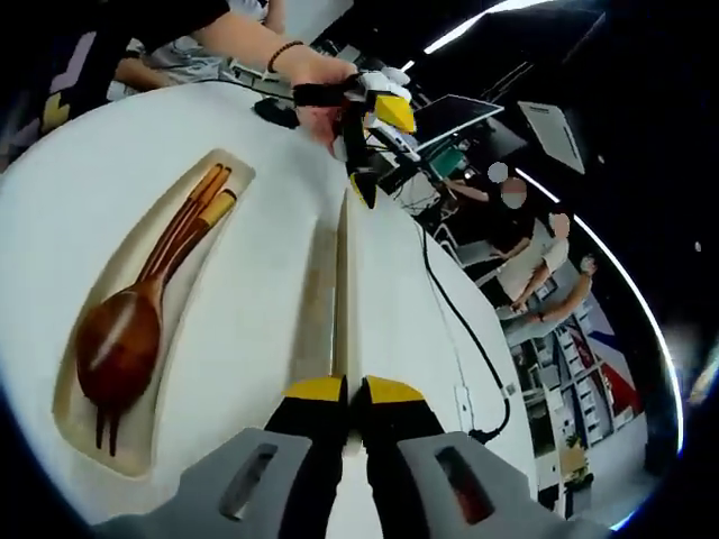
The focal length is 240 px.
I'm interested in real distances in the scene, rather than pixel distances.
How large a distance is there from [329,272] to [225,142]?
7.93 inches

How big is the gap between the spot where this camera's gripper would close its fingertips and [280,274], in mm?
104

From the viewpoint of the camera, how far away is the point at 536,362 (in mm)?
3201

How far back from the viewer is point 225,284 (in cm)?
13.9

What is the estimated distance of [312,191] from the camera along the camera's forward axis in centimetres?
29.8

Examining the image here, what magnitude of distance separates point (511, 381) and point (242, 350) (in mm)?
750

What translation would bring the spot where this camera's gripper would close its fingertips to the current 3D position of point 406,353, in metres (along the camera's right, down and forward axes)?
(0.042, 0.037, 0.116)

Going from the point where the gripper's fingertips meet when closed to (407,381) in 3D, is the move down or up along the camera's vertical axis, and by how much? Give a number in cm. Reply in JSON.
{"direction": "down", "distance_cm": 5.9}

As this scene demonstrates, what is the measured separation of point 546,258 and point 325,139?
5.382 feet

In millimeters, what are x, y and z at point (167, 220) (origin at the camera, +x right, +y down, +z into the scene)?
(-128, -33, 120)

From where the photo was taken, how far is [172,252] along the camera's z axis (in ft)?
0.359

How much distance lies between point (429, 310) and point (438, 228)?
211.2 cm

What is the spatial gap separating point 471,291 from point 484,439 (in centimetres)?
53.7

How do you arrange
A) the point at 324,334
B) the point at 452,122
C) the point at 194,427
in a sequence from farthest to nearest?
the point at 452,122, the point at 324,334, the point at 194,427

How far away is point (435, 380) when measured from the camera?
25.6 cm

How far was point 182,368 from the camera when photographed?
0.294ft

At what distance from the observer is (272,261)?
0.183 m

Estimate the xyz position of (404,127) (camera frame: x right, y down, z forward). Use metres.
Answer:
(0.042, -0.124, 0.178)

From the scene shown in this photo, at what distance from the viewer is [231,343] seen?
0.121 m

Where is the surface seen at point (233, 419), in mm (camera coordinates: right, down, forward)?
(-65, 80, 94)

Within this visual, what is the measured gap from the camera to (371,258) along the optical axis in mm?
309

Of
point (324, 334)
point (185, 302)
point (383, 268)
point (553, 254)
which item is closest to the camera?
point (185, 302)

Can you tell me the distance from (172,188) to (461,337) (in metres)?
0.465

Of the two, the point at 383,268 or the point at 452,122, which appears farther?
the point at 452,122

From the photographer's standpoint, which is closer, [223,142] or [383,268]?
[223,142]

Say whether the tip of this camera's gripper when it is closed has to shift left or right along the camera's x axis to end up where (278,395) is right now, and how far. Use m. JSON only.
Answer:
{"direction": "left", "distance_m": 0.059}

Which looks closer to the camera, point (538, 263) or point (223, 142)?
point (223, 142)
